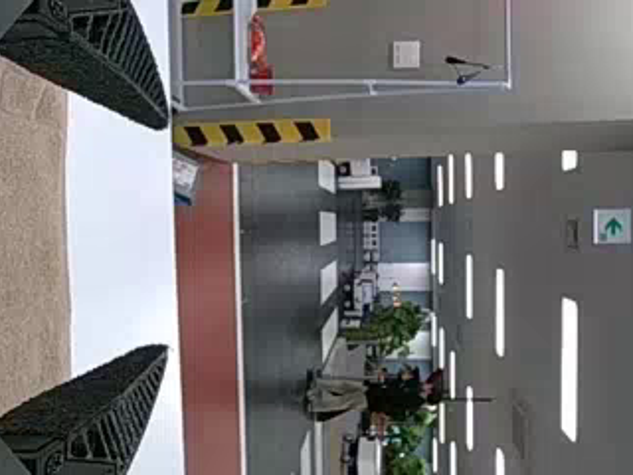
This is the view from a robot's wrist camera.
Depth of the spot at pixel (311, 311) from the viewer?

5.94 metres

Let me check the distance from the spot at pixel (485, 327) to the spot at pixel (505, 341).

1.20 metres

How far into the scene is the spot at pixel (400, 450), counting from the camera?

10.70 metres

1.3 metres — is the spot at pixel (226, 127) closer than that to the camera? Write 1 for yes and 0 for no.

0

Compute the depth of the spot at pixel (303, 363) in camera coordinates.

5.31 metres

